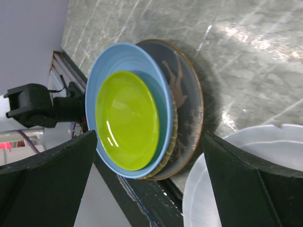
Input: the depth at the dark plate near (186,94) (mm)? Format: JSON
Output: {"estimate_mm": 242}
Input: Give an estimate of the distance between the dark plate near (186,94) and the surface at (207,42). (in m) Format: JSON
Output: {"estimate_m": 0.071}
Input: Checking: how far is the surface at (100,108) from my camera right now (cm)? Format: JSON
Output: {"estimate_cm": 32.7}
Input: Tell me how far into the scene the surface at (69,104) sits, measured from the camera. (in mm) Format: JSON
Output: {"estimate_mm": 435}
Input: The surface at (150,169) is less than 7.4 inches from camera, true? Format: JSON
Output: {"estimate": false}
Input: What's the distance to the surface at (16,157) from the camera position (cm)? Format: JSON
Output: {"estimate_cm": 62.1}
